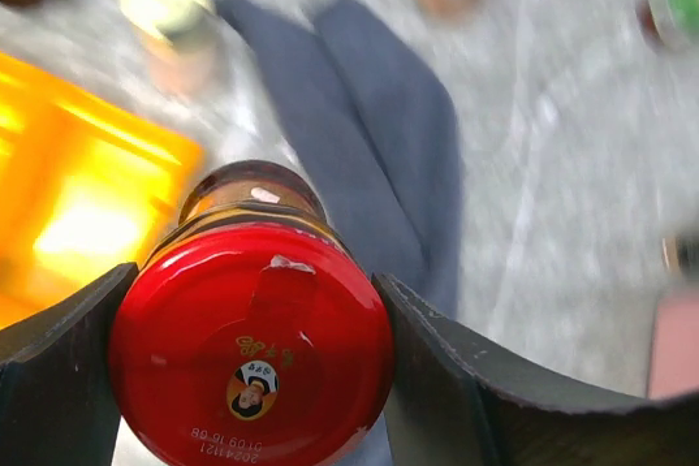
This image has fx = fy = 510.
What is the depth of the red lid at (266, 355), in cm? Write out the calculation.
Real size ≈ 6.3 cm
Edges: (109, 355), (392, 355)
Size in the image = 392 − 109 = 283 px
Depth = focal length × real size / size in the image = 510 × 6.3 / 283 = 11.4 cm
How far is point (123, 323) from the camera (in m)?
0.111
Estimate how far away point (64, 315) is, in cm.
10.3
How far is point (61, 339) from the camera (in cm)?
9.2
